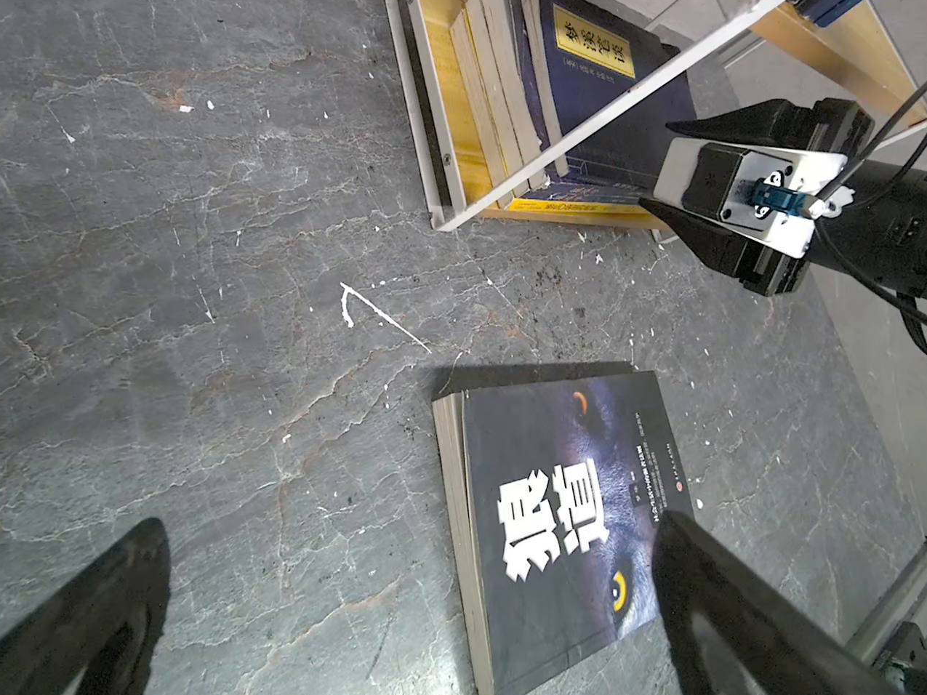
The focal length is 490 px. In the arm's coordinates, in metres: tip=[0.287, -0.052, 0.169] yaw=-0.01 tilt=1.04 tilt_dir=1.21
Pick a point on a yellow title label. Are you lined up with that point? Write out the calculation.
Yellow title label: pixel (591, 43)
Going straight down, the gripper lands at: (237, 546)
Gap right in the picture: about 0.172 m
Gap up in the picture: about 0.288 m
Picture right, in the arm's axes = (cos(yaw), sin(yaw)) = (cos(-0.01), sin(-0.01)) = (1.000, -0.010)
Picture up, in the arm's axes = (-sin(yaw), cos(yaw)) = (0.010, 1.000)
Move = gap right * picture right + gap up * picture up = 0.172 * (1.000, -0.010) + 0.288 * (0.010, 1.000) = (0.175, 0.286) m
New position = tip + move = (0.287, -0.052) + (0.175, 0.286) = (0.462, 0.234) m
Distance to move = sqrt(0.175^2 + 0.286^2) = 0.335 m
Lined up (within 0.02 m)? 0.335 >= 0.02, so no
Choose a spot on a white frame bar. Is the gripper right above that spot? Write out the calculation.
White frame bar: pixel (775, 0)
Going straight down, the gripper lands at: (237, 546)
Gap right in the picture: about 0.121 m
Gap up in the picture: about 0.167 m
Picture right, in the arm's axes = (cos(yaw), sin(yaw)) = (cos(-0.01), sin(-0.01)) = (1.000, -0.010)
Picture up, in the arm's axes = (-sin(yaw), cos(yaw)) = (0.010, 1.000)
Move = gap right * picture right + gap up * picture up = 0.121 * (1.000, -0.010) + 0.167 * (0.010, 1.000) = (0.123, 0.166) m
New position = tip + move = (0.287, -0.052) + (0.123, 0.166) = (0.410, 0.114) m
Distance to move = sqrt(0.123^2 + 0.166^2) = 0.207 m
Lined up (within 0.02 m)? 0.207 >= 0.02, so no
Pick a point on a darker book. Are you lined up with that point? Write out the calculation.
Darker book: pixel (562, 461)
Going straight down, the gripper lands at: (237, 546)
Gap right in the picture: about 0.189 m
Gap up in the picture: about 0.043 m
Picture right, in the arm's axes = (cos(yaw), sin(yaw)) = (cos(-0.01), sin(-0.01)) = (1.000, -0.010)
Picture up, in the arm's axes = (-sin(yaw), cos(yaw)) = (0.010, 1.000)
Move = gap right * picture right + gap up * picture up = 0.189 * (1.000, -0.010) + 0.043 * (0.010, 1.000) = (0.189, 0.041) m
New position = tip + move = (0.287, -0.052) + (0.189, 0.041) = (0.476, -0.011) m
Distance to move = sqrt(0.189^2 + 0.041^2) = 0.193 m
Lined up (within 0.02 m)? 0.193 >= 0.02, so no
